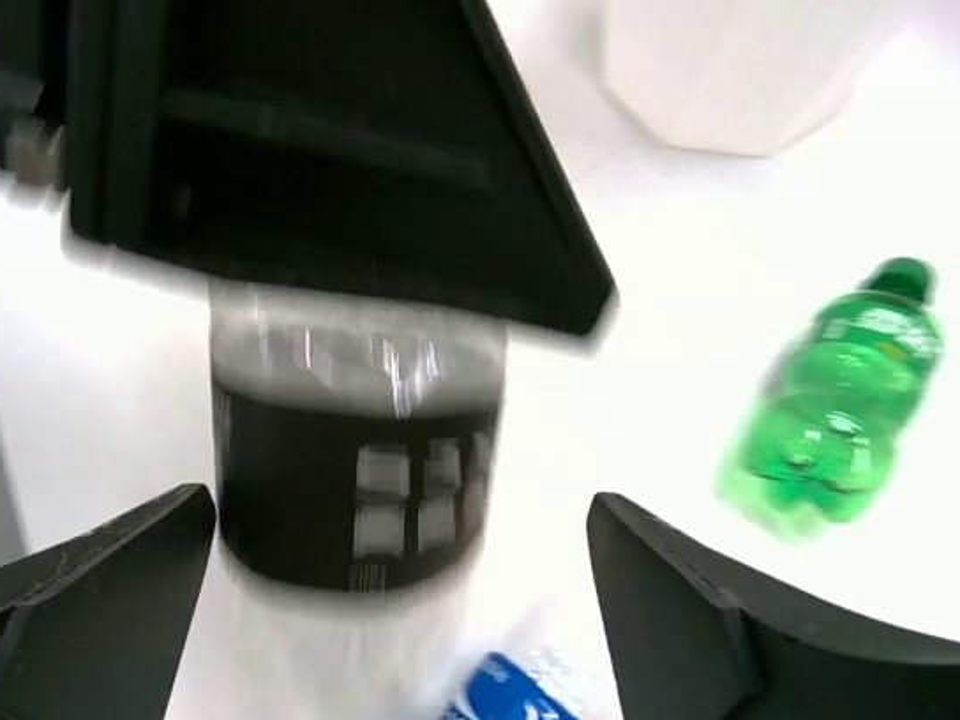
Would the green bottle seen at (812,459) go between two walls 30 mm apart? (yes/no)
no
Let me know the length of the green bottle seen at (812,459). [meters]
0.162 m
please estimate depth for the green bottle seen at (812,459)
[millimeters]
304 mm
